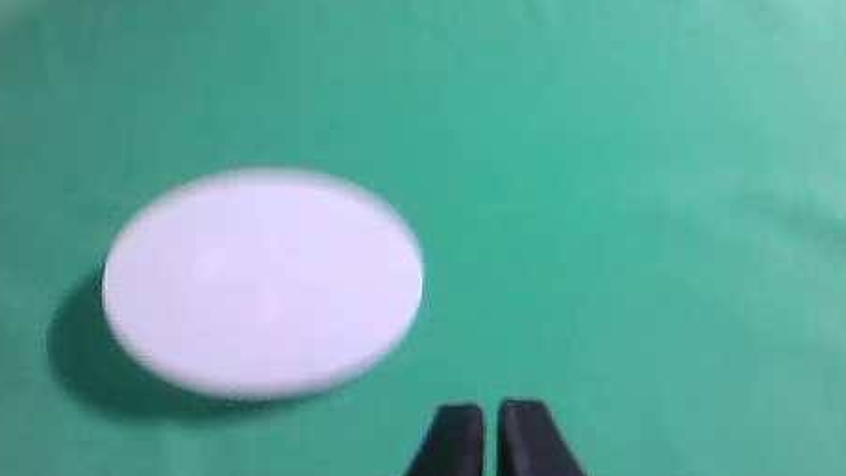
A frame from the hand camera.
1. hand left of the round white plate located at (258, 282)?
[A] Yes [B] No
[B]
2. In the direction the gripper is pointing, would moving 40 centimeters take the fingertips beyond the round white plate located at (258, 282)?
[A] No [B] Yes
[B]
